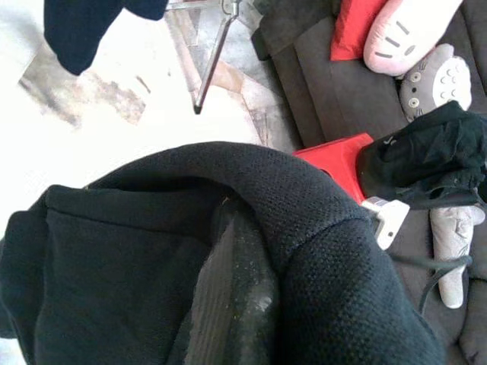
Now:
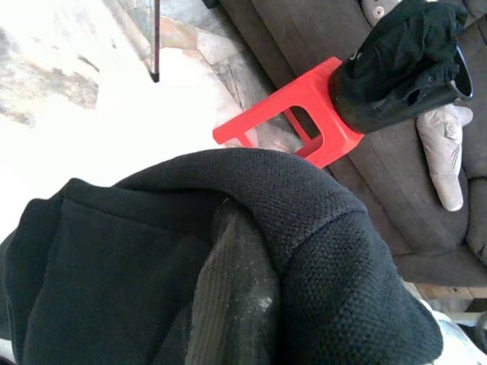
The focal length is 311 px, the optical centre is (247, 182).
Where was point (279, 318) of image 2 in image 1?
on the gripper
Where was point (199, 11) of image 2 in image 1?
[250, 61]
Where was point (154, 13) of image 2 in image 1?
[214, 54]
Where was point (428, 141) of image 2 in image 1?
[438, 232]
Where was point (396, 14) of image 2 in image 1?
[435, 115]
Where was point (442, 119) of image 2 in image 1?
[455, 215]
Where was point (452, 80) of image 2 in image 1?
[475, 187]
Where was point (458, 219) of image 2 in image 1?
[455, 317]
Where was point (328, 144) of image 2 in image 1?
hidden
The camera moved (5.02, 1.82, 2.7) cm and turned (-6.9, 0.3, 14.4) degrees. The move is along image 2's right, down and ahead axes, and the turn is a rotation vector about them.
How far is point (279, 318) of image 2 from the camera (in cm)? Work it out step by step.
Same point in image 1: it moves with the camera, so can't triangulate
Estimated depth ≈ 5.5 cm
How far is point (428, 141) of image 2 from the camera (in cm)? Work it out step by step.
Same point in image 1: (438, 232)
Lens distortion: small
Corrected for the turn = (438, 232) rotated by (6.9, -0.3, -14.4) degrees = (437, 146)
Shift in x = 437 - 428 = 9 px, too small to triangulate
Estimated depth ≈ 111.2 cm
